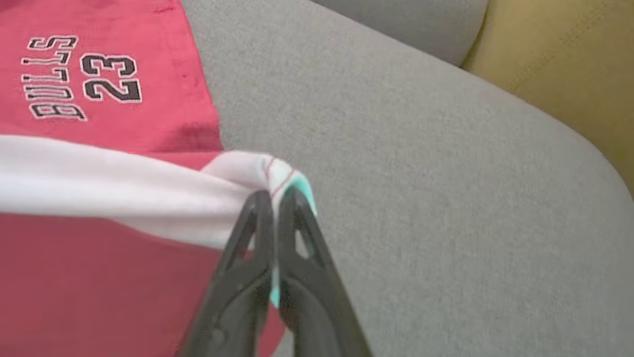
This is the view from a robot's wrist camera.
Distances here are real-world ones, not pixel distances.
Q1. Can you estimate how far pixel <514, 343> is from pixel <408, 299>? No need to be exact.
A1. Close to 7 cm.

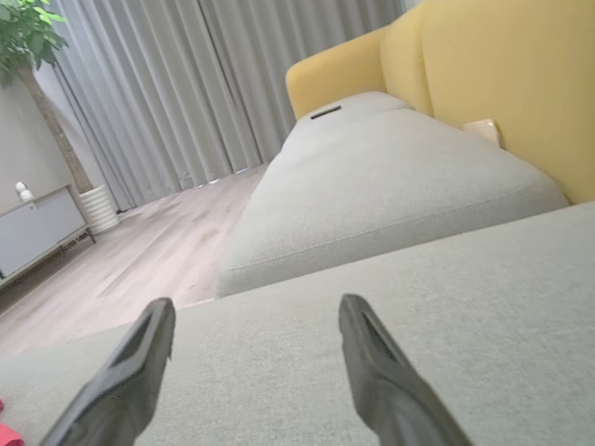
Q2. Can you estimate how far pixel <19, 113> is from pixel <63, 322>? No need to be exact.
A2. Close to 235 cm.

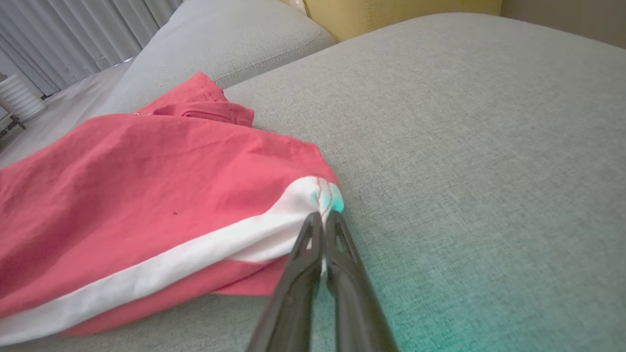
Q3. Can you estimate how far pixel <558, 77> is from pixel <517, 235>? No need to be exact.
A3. Close to 15 cm.

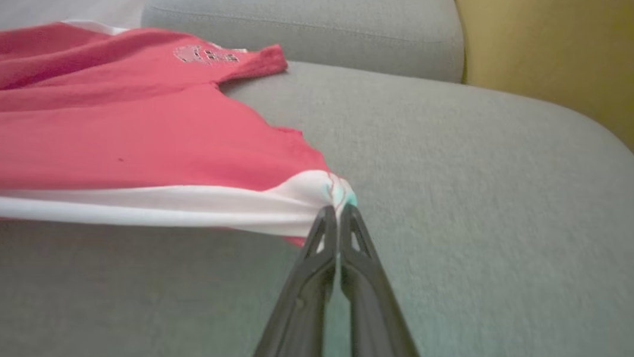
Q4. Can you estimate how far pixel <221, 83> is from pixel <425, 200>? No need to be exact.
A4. Close to 21 cm.

